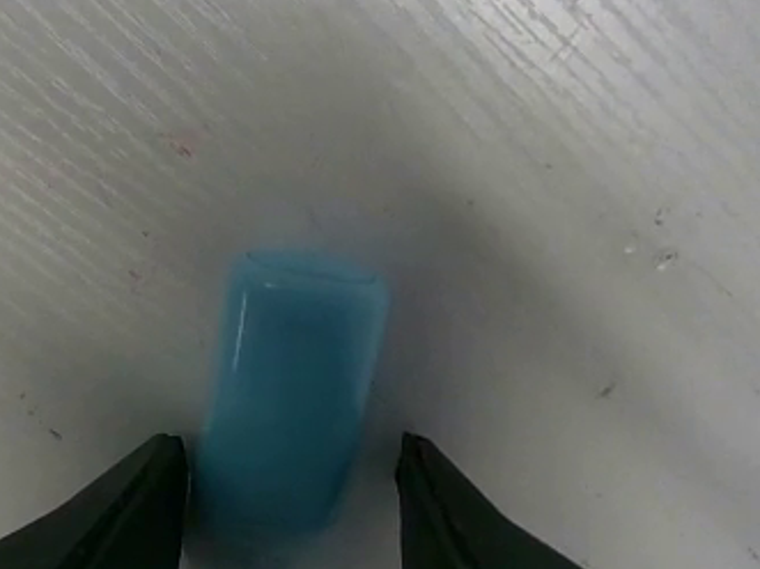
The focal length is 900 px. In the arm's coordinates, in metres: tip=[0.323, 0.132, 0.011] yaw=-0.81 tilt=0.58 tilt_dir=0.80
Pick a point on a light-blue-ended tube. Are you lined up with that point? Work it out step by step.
Light-blue-ended tube: at (301, 368)
Going straight down, the gripper lands at: (291, 457)
Offset right in the picture ≈ 0.002 m
Offset up in the picture ≈ 0.020 m
Picture right, in the arm's axes = (cos(yaw), sin(yaw)) = (cos(-0.81), sin(-0.81)) = (0.689, -0.724)
Picture up, in the arm's axes = (-sin(yaw), cos(yaw)) = (0.724, 0.689)
Move = offset right × picture right + offset up × picture up = 0.002 × (0.689, -0.724) + 0.020 × (0.724, 0.689) = (0.016, 0.012) m
Target = tip + move = (0.323, 0.132) + (0.016, 0.012) = (0.339, 0.144) m
Length of the move = √(0.016² + 0.012²) = 0.02000 m
Lined up (within 0.02 m)? 0.02000 ≥ 0.02, so no
